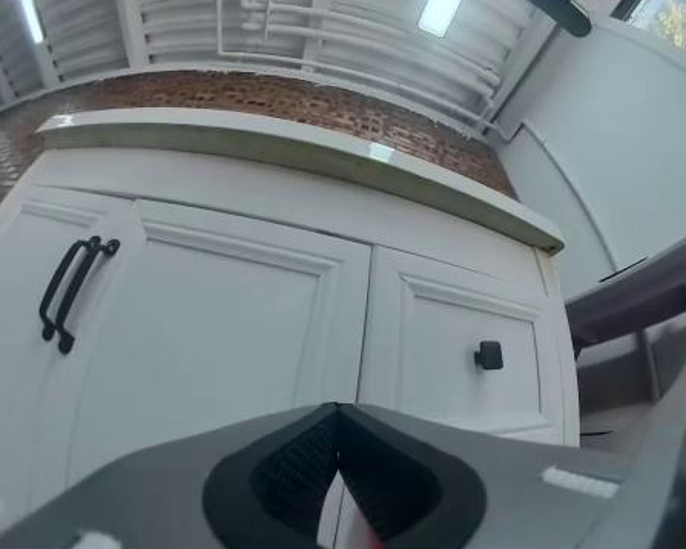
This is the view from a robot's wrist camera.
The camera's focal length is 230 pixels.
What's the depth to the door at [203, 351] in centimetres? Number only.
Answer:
16.8
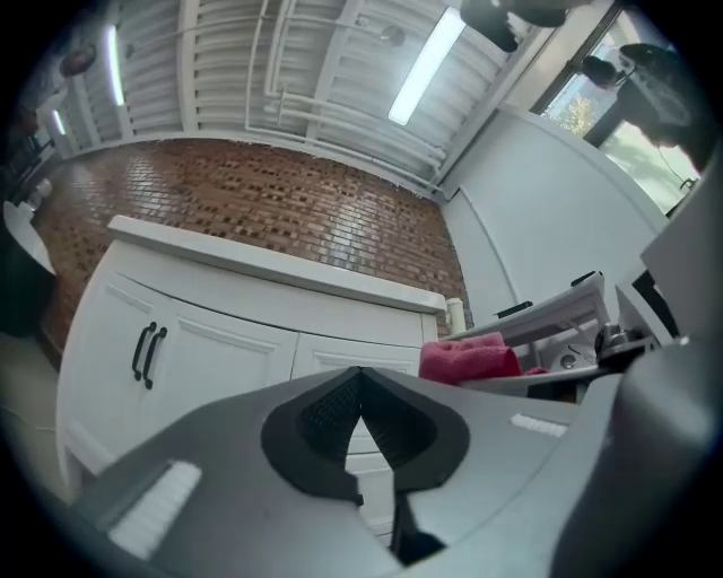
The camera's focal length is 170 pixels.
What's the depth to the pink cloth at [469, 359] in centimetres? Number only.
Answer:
9.8
